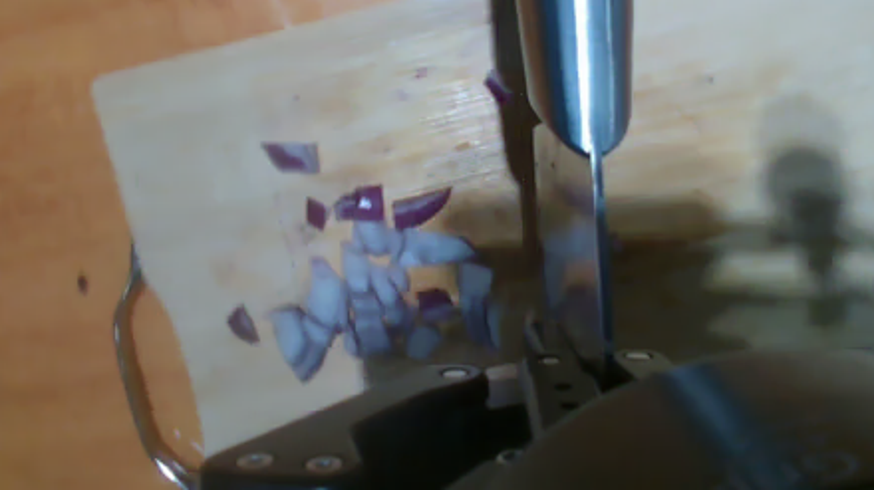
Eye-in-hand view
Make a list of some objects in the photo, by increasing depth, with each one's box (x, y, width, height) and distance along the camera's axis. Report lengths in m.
chopped red onion piece: [461, 296, 32, 49], 0.325 m
chopped red onion piece: [457, 262, 36, 45], 0.325 m
chopped red onion piece: [417, 288, 38, 35], 0.326 m
chopped red onion piece: [405, 325, 38, 34], 0.326 m
chopped red onion piece: [399, 228, 76, 40], 0.327 m
chopped red onion piece: [393, 186, 58, 44], 0.327 m
chopped red onion piece: [352, 220, 51, 36], 0.328 m
chopped red onion piece: [342, 242, 29, 52], 0.329 m
chopped red onion piece: [354, 184, 31, 38], 0.329 m
chopped red onion piece: [304, 258, 44, 71], 0.331 m
chopped red onion piece: [262, 143, 58, 32], 0.331 m
chopped red onion piece: [268, 306, 42, 61], 0.333 m
chopped red onion piece: [226, 304, 34, 41], 0.337 m

